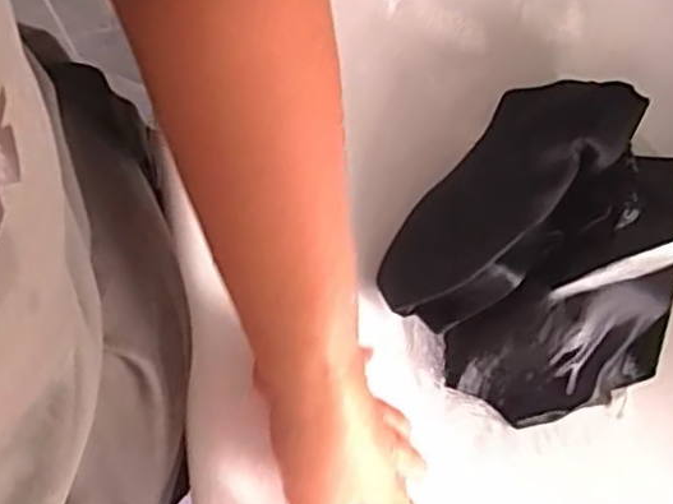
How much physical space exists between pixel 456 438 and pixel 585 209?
159 millimetres

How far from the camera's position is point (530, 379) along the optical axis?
1.613ft

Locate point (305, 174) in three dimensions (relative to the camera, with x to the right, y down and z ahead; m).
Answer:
(-0.012, -0.029, 0.303)

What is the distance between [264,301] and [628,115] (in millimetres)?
267

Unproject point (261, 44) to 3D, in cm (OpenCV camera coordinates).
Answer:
(-2.7, -7.5, 29.1)

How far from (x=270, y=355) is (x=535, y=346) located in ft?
0.723

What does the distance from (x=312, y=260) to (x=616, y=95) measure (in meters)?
0.262

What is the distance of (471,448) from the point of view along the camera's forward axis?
491mm

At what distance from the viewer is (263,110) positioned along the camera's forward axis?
0.298 metres

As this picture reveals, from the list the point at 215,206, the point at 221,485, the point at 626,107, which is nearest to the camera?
the point at 215,206

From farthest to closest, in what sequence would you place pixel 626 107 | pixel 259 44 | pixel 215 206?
pixel 626 107, pixel 215 206, pixel 259 44

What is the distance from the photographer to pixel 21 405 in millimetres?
192

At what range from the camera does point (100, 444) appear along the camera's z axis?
1.003 ft

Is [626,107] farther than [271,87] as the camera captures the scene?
Yes

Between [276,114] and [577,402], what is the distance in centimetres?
29.6

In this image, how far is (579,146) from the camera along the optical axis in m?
0.458

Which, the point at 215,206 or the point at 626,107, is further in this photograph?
the point at 626,107

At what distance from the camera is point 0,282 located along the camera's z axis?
0.169 metres

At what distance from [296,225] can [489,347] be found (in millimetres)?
222

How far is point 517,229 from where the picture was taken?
1.515 feet

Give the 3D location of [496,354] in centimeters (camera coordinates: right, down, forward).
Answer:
(9.8, 6.3, 49.1)

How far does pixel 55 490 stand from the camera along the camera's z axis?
9.02 inches

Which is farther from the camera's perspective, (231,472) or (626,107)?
(626,107)
